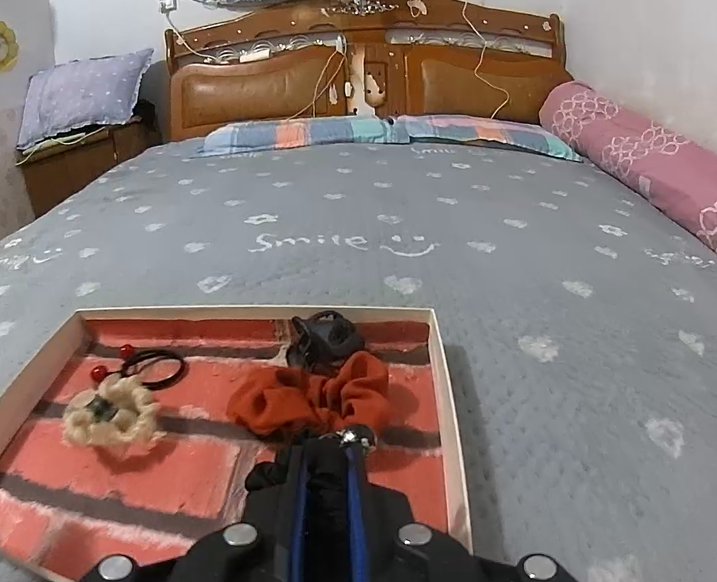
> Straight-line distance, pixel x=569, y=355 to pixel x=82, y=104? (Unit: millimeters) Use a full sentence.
Taking depth into account, pixel x=569, y=355 and pixel x=82, y=104 are 1915 mm apart.
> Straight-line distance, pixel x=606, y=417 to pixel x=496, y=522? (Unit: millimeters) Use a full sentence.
Taking depth into account, pixel x=606, y=417 and pixel x=496, y=522 are 131 mm apart.
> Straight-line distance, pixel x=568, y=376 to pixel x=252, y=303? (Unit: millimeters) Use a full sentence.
Taking depth into account, pixel x=568, y=376 and pixel x=252, y=303 are 297 mm apart.
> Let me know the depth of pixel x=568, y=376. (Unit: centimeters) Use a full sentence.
The estimated depth of pixel x=568, y=376 from the camera is 29.7 cm.
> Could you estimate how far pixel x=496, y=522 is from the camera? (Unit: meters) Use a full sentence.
The estimated depth of pixel x=496, y=522 from the camera is 0.191 m.
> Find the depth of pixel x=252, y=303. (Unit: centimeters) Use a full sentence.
The estimated depth of pixel x=252, y=303 from the camera is 39.4 cm.
